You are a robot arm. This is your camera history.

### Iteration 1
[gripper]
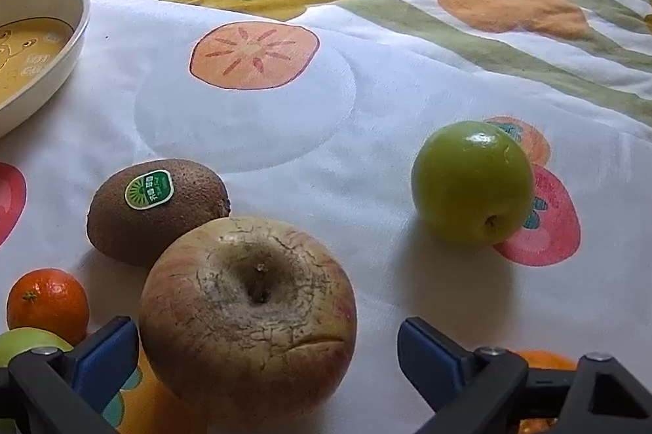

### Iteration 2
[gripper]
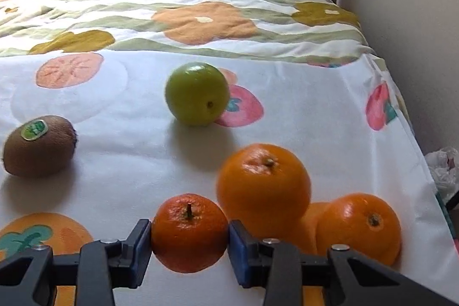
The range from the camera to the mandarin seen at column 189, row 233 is 0.119 m.
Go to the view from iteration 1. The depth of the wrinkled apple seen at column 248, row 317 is 0.123 m.
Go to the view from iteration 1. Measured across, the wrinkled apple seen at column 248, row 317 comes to 0.060 m.
